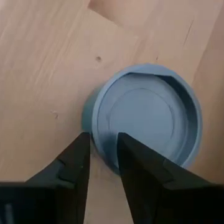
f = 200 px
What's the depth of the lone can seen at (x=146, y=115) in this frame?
Approximately 4.8 inches
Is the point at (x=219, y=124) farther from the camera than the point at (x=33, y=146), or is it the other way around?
The point at (x=219, y=124)
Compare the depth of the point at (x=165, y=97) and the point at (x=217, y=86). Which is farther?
The point at (x=217, y=86)
